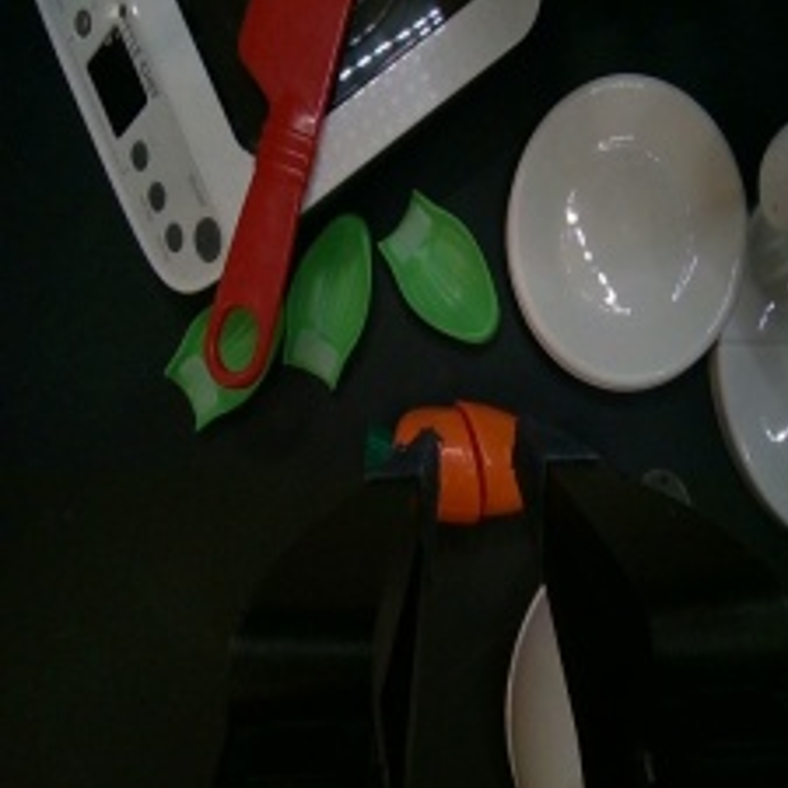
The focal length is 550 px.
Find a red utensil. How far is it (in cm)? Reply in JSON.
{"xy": [271, 141], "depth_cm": 21.5}
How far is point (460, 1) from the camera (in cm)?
21.1
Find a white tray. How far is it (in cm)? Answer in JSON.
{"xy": [187, 113], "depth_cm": 22.7}
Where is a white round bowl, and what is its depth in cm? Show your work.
Pixel: (632, 225)
Edges: (506, 232), (744, 232)
Size in the image = 744 - 506 = 238 px
Actual size ~ 9.5 cm
Distance = focal length * actual size / size in the image = 550 * 9.5 / 238 = 22.0 cm
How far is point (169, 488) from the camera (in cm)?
25.5
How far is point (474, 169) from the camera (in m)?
0.243
